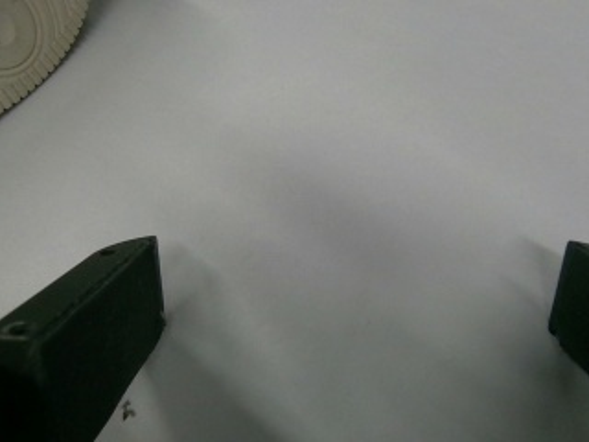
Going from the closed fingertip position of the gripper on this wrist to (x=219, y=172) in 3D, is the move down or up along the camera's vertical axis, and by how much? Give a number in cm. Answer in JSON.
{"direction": "up", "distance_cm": 2.1}

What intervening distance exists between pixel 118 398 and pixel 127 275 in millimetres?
21

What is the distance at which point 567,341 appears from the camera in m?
0.084

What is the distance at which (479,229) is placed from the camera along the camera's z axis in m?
0.108

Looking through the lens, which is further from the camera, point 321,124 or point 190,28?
point 190,28

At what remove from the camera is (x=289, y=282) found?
10.5 centimetres

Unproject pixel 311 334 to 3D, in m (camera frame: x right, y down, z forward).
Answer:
(0.004, 0.028, 0.099)

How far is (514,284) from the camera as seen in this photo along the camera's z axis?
0.332 ft

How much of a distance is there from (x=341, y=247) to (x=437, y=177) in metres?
0.036

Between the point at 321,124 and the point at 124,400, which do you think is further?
the point at 321,124

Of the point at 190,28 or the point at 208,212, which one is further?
the point at 190,28

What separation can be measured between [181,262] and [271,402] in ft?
0.142

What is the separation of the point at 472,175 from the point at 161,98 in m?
0.102

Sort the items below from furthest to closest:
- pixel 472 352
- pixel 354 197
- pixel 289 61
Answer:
pixel 289 61, pixel 354 197, pixel 472 352

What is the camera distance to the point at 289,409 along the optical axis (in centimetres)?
9.2

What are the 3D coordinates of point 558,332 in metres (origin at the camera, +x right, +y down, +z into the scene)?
(0.064, 0.027, 0.092)

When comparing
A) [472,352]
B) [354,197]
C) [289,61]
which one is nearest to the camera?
[472,352]

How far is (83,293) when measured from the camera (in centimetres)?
6.2

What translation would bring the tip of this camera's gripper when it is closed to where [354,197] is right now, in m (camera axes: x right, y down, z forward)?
(0.002, -0.013, 0.003)

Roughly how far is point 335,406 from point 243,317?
0.101 ft

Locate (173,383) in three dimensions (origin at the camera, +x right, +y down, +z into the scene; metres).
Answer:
(-0.029, 0.039, 0.097)

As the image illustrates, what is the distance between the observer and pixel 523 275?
10.2cm

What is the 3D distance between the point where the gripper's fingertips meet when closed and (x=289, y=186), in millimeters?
24

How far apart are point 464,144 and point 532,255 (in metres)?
0.039

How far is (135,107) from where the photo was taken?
0.134 m

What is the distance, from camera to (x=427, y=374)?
9.3 centimetres

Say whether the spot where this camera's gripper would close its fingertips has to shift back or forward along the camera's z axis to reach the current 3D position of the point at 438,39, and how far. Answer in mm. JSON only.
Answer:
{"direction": "forward", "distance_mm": 29}
